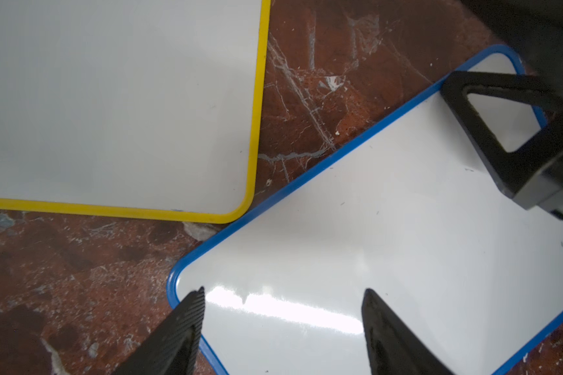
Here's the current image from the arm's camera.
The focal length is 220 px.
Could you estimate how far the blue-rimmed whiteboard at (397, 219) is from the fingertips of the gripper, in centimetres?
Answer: 11.3 cm.
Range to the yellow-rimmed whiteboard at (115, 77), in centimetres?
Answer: 13.1 cm.
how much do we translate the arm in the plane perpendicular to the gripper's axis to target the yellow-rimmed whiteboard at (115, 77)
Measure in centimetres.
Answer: Left by 9.7 cm and up by 8.0 cm.
